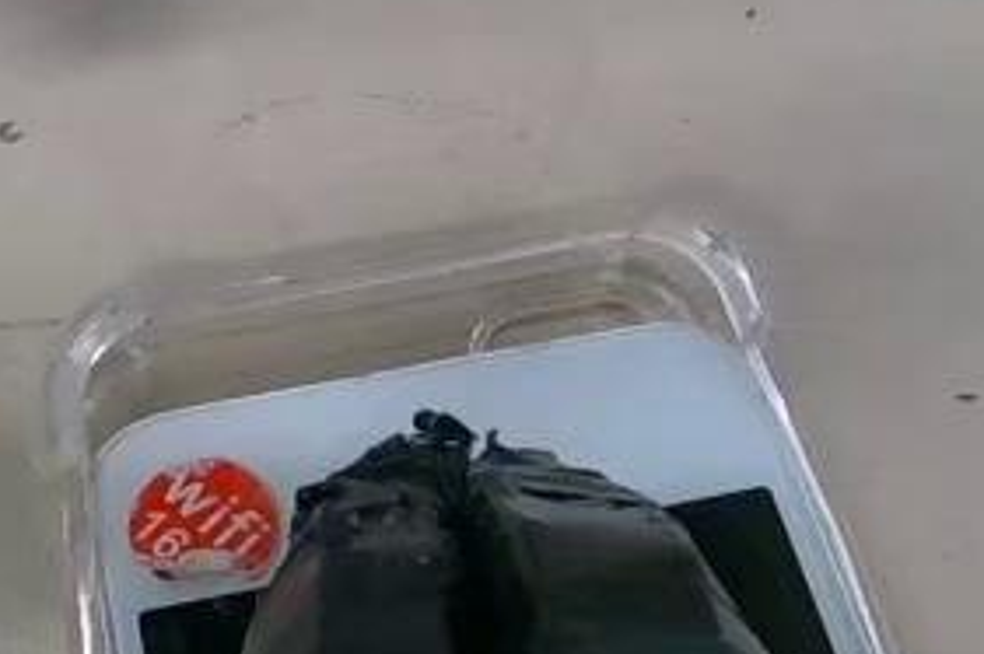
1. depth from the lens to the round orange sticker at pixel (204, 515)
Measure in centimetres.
10.3
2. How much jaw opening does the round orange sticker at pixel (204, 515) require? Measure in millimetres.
11
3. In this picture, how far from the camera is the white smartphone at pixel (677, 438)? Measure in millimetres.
108
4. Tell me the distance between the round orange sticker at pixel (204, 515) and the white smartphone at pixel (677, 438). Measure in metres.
0.037
